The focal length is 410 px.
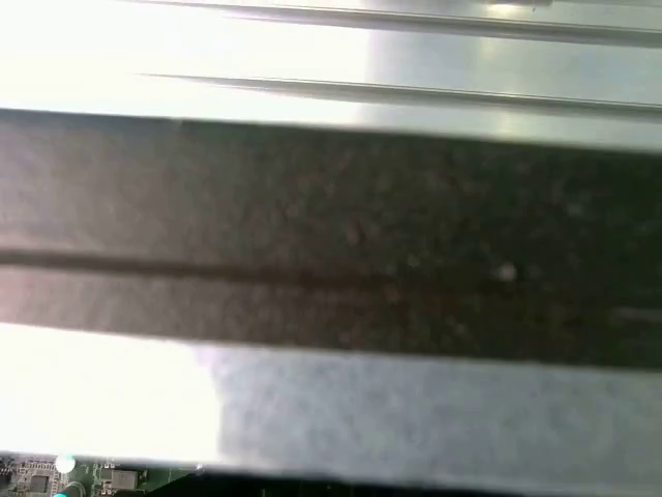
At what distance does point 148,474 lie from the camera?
0.163 meters

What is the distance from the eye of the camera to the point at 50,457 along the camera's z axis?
0.164 m
